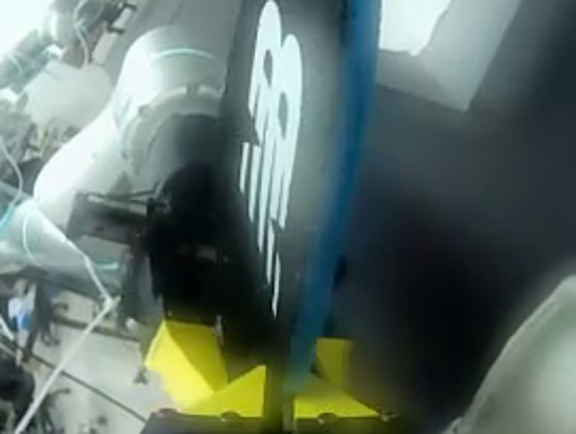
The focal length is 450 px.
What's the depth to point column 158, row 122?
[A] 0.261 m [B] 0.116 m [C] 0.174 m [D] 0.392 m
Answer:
[A] 0.261 m
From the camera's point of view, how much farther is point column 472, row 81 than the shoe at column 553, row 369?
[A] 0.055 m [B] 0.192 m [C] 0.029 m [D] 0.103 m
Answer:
[B] 0.192 m
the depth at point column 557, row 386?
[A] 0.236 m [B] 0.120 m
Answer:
[A] 0.236 m
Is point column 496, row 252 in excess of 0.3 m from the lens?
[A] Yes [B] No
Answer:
[A] Yes
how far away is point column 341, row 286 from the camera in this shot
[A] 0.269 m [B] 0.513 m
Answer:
[B] 0.513 m
